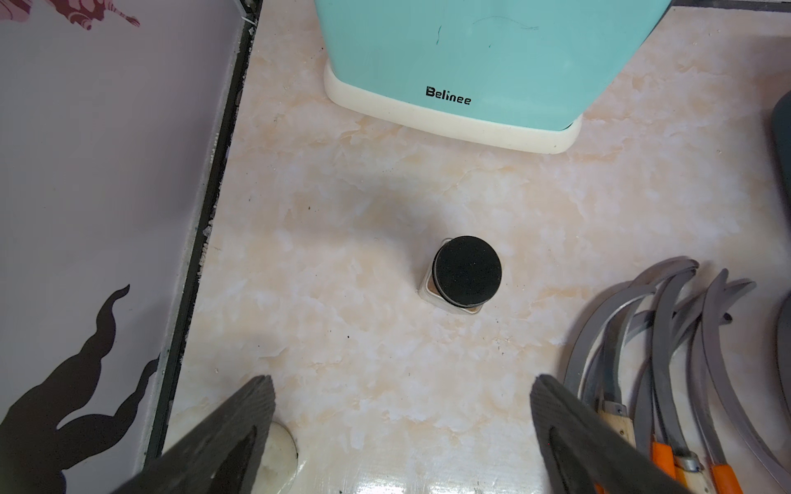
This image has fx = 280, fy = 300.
To fit around the round black cap at 468,270, the fingers should spread 1.7 inches.
Between the mint-green toaster at 492,73 and the round black cap at 468,270, the one closer to the camera is the round black cap.
